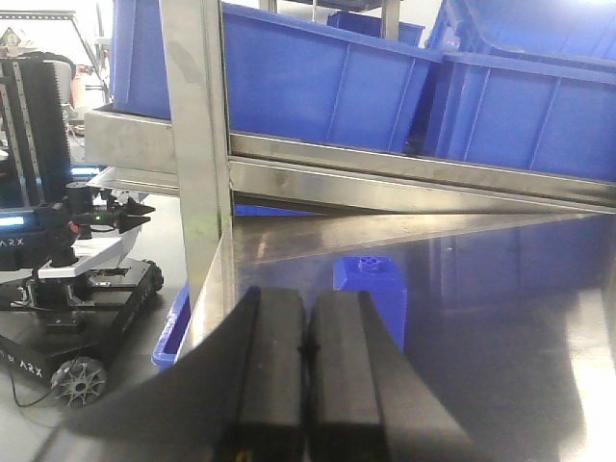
In this picture, how far from the camera is the point at [581, 338]?
1) 1788 millimeters 2) 373 millimeters 3) 816 millimeters 4) 3914 millimeters
Answer: 2
In this picture, how far from the camera is the point at [236, 99]?
1) 964 millimeters 2) 683 millimeters
Answer: 2
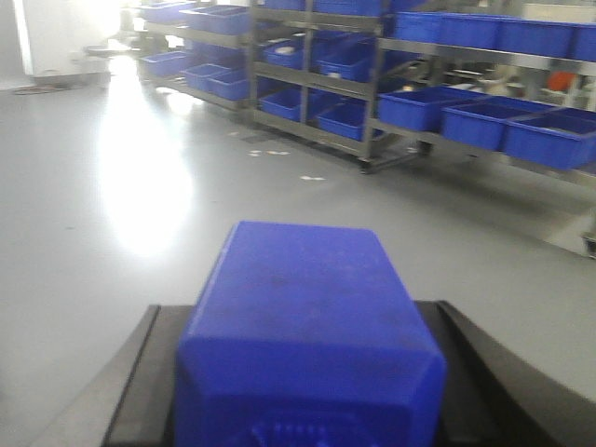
In this picture, how far from the camera is the point at [32, 429]?
1) 558 millimeters 2) 5886 millimeters 3) 1223 millimeters 4) 2683 millimeters
Answer: 3
In this picture, how far from the camera is the point at [345, 278]?
1) 101 millimeters 2) 158 millimeters
Answer: 1
